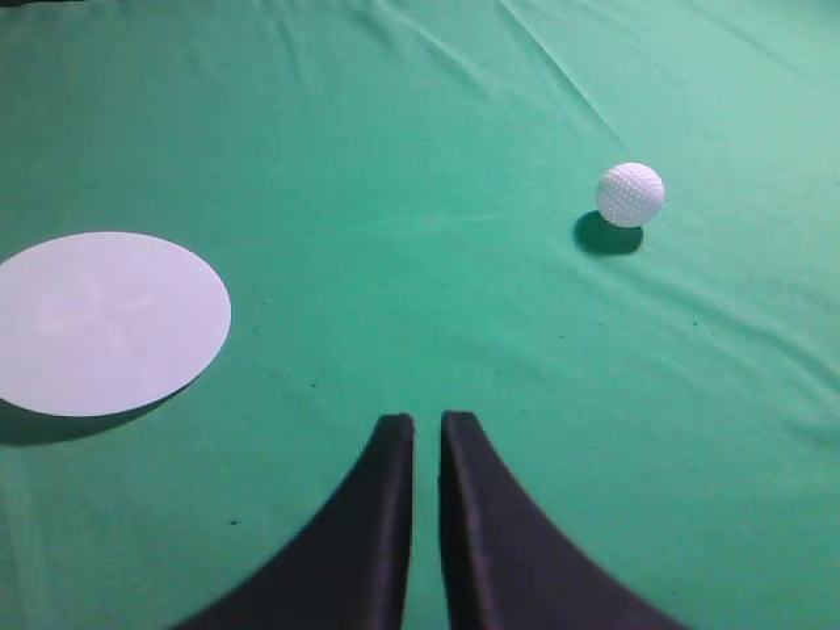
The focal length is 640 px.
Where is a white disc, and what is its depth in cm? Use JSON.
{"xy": [114, 318], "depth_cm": 31.6}
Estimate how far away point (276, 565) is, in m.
0.072
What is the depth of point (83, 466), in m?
0.268
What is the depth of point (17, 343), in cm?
29.6
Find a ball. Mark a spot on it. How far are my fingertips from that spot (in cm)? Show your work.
Where the fingertips would meet: at (432, 463), depth ≈ 12.0 cm
Ball: at (631, 189), depth ≈ 38.3 cm
Forward = object depth - fingertip depth = 38.3 - 12.0 = 26.3 cm
Right of the fingertips ≈ 12.3 cm
Down from the fingertips ≈ -9.3 cm
Distance = sqrt(forward^2 + right^2 + down^2) = sqrt(26.3^2 + 12.3^2 + (-9.3)^2) = 30.5 cm
